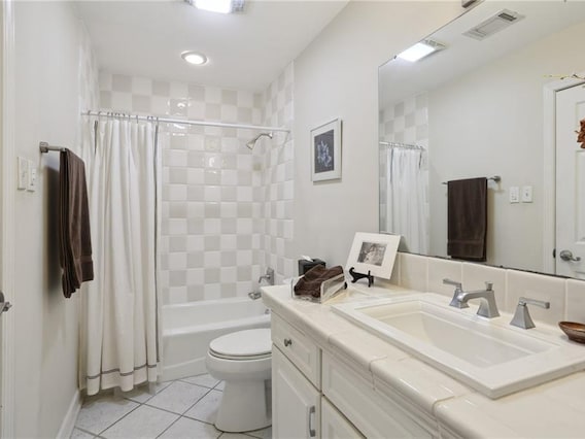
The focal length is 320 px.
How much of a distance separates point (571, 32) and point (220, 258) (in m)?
2.72

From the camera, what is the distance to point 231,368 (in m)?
1.72

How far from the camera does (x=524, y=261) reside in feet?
3.26

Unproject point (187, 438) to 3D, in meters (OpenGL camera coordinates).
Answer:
(-0.56, -1.17, -1.70)

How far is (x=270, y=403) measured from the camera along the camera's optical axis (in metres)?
1.96

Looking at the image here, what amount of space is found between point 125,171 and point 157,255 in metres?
0.60

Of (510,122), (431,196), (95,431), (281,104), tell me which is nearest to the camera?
(510,122)

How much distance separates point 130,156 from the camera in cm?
214

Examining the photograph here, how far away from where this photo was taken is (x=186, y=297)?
9.46 feet

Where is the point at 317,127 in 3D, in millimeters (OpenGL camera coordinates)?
(165, 606, -2094)

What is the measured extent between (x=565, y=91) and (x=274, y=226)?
7.18 ft

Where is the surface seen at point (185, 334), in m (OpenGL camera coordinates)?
(-0.79, -0.85, -2.35)

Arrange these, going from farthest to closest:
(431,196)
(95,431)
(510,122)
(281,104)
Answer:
1. (281,104)
2. (95,431)
3. (431,196)
4. (510,122)

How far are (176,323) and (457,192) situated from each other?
2472 millimetres

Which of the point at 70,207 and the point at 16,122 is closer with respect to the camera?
the point at 16,122

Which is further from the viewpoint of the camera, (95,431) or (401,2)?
(95,431)

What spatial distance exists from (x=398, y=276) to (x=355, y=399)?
753mm

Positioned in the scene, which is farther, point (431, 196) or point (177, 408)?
point (177, 408)

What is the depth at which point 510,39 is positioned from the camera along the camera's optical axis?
3.43 ft

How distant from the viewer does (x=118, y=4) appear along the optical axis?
1788mm

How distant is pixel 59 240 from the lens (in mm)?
1385

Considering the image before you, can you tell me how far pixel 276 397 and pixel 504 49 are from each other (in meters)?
1.54

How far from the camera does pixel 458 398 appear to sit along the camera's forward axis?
1.87 ft
